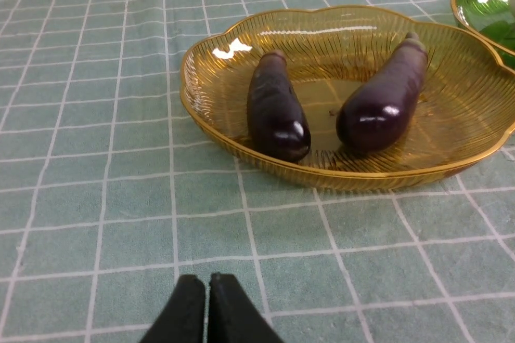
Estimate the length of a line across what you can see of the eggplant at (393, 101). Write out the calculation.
Real span ≈ 3.9 cm
Opposite edges: (369, 79), (411, 118)
Span in the image = sqrt((411 - 369)^2 + (118 - 79)^2) = 57 px
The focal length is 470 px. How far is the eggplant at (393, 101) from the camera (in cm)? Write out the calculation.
Distance from the camera = focal length * real span / span in the image = 470 * 3.9 / 57 = 32.2 cm
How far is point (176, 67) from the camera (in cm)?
45.5
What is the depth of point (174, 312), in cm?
9.4
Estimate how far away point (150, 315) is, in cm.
25.2
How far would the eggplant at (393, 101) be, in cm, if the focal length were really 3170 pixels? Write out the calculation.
Distance from the camera = focal length * real span / span in the image = 3170 * 3.9 / 57 = 216.9 cm
